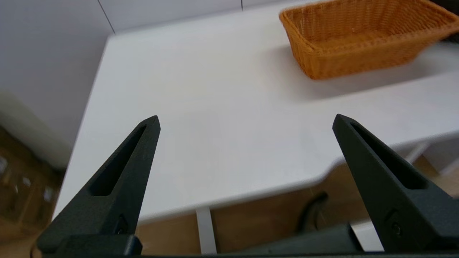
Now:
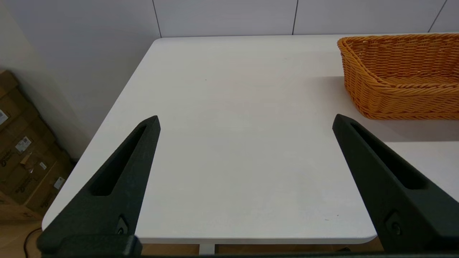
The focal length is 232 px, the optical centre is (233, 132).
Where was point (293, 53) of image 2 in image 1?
[244, 28]
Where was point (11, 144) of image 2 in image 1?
out of view
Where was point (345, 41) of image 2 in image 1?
[285, 13]
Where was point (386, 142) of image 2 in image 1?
[329, 98]
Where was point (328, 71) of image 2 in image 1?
[277, 41]
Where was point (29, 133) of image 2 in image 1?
[2, 153]
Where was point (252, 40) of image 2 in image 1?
[204, 21]
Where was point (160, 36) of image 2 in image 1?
[113, 30]
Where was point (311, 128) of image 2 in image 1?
[266, 98]
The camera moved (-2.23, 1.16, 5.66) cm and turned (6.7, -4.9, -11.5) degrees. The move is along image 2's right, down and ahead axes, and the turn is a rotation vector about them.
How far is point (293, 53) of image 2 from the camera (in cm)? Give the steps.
Match in image 1: (244, 28)
Lens distortion: small
Without the rotation = (244, 28) rotated by (-6.7, 4.9, 11.5) degrees = (280, 64)
Shift in x = 280 − 293 = -13 px
Pixels from centre = 280 − 233 = 47 px
Depth = (focal length × move right − pixels from centre × move ahead) / shift = (232 × (-2.23) − 47 × 5.66) / (-13) = (-517.36 − 266.02) / (-13) = -783.38 / (-13) = 60.3 cm
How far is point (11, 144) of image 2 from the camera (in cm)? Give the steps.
Match in image 1: out of view, so can't triangulate
Depth ≈ 91.2 cm
